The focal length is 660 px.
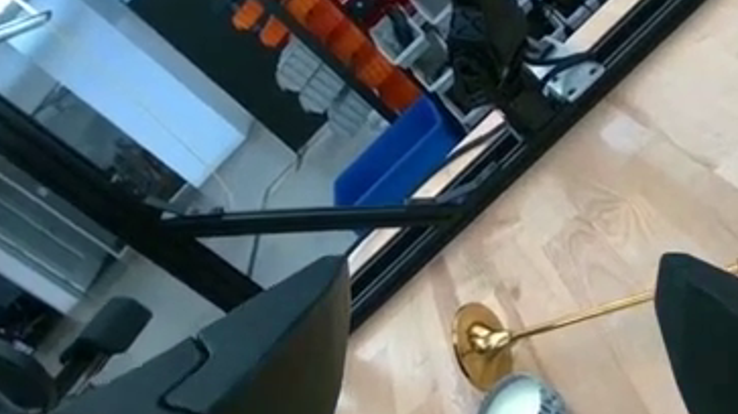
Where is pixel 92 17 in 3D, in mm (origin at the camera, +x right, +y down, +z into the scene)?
(-1965, -1366, 4844)

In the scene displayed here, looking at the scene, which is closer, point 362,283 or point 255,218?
point 255,218

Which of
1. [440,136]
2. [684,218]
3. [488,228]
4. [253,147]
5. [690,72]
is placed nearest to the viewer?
[684,218]

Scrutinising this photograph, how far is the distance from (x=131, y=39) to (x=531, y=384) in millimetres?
4961

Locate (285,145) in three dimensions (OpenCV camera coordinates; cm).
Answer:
(-59.4, -45.6, 486.9)

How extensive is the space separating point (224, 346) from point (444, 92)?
7.585 feet

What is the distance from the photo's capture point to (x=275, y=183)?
15.736ft

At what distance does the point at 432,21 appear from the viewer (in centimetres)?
219.5

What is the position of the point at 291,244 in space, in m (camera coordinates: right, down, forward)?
(-0.407, 0.200, 3.647)

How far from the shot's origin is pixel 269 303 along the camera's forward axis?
86 mm

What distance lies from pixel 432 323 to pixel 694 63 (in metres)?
0.346

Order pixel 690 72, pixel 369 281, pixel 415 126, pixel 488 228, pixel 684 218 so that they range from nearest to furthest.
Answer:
1. pixel 684 218
2. pixel 690 72
3. pixel 488 228
4. pixel 369 281
5. pixel 415 126

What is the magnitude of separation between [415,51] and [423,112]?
11.15 inches

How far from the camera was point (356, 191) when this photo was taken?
8.472 ft

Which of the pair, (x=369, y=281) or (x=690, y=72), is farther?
(x=369, y=281)

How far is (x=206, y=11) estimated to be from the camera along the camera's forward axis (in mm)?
4423

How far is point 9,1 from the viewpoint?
179.27 inches

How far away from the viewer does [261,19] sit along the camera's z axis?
263.3 centimetres

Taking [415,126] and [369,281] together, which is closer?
[369,281]

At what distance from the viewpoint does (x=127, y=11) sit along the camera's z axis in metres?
4.777

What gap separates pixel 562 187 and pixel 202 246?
1.212ft

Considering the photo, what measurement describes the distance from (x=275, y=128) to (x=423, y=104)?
2.508 meters

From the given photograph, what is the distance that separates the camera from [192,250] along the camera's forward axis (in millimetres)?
697
